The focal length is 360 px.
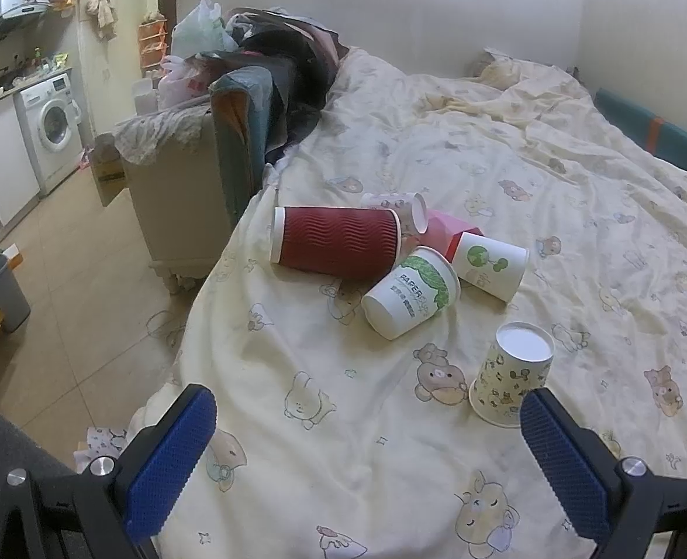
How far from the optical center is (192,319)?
1.241ft

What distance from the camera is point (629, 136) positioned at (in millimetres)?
1076

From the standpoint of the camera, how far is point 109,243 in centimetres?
137.2

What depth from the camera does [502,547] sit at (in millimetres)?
182

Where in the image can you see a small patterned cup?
(397, 205)

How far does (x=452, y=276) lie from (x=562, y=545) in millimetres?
272

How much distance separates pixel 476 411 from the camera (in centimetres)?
28.7

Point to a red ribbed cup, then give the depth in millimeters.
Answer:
(336, 243), 364 millimeters

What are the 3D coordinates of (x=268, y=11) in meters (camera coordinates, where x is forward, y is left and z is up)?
(1.146, 0.322, 1.081)

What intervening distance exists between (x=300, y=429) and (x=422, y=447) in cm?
9.5

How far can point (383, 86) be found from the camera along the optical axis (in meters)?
1.077

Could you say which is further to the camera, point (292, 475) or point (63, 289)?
point (63, 289)

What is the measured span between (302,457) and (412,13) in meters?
1.781

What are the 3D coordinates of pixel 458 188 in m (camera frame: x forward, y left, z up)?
(0.613, -0.206, 0.165)

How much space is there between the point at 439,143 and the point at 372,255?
53.6cm

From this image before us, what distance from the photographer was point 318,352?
333 millimetres

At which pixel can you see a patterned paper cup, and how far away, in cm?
(512, 377), 25.4 cm

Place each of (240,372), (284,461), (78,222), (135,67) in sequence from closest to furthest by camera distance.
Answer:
1. (284,461)
2. (240,372)
3. (78,222)
4. (135,67)

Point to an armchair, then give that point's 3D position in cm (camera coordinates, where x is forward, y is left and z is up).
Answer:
(202, 168), at (78.9, 34.1, 26.5)

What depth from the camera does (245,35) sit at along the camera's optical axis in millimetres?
1035

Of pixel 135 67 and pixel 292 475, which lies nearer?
pixel 292 475
